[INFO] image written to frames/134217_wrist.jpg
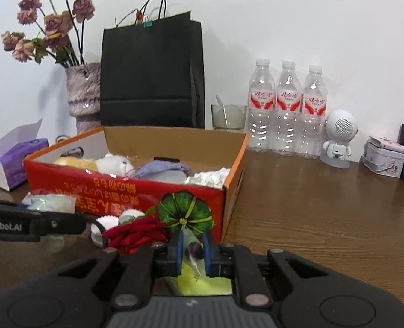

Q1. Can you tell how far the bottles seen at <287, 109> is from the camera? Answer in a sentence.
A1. I'd say 47.9 cm.

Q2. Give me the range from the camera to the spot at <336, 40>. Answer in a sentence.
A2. I'd say 42.8 cm.

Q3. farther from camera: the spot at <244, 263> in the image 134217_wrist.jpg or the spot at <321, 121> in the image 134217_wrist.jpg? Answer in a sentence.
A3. The spot at <321, 121> in the image 134217_wrist.jpg, it's more distant.

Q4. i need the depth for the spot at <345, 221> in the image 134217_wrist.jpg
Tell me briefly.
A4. Looks like 26.2 cm.

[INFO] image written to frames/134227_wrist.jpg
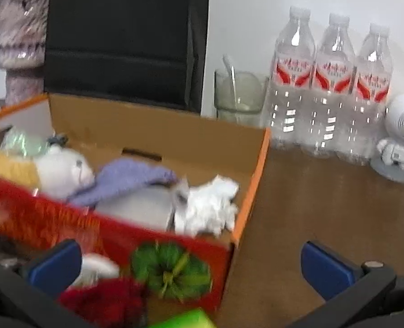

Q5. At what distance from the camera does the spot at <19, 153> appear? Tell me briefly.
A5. Somewhere near 34.2 cm.

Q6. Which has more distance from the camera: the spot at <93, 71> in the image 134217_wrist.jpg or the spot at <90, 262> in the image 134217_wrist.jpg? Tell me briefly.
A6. The spot at <93, 71> in the image 134217_wrist.jpg, I'd say.

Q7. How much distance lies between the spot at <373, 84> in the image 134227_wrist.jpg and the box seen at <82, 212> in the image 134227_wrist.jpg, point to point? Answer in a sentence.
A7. I get 44.4 cm.

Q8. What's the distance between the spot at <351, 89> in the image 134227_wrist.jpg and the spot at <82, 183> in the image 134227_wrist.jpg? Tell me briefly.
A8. About 40.8 cm apart.

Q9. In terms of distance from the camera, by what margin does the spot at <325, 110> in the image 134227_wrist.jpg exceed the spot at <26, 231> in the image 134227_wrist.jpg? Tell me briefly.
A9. 24.5 cm, approximately.

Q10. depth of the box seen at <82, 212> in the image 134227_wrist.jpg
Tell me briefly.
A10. Roughly 22.0 cm from the viewpoint.

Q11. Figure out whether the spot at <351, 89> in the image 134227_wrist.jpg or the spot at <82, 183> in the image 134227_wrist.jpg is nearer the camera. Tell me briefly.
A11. The spot at <82, 183> in the image 134227_wrist.jpg.

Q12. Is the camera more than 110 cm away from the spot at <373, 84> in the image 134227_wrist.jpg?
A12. No

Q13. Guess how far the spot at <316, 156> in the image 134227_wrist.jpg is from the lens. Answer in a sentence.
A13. The spot at <316, 156> in the image 134227_wrist.jpg sits about 53.2 cm away.

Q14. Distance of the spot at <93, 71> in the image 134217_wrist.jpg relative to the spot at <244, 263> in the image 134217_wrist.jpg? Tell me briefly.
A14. Roughly 63.0 cm.

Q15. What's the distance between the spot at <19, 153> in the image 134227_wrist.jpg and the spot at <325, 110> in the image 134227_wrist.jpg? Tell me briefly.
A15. Around 43.6 cm, point to point.

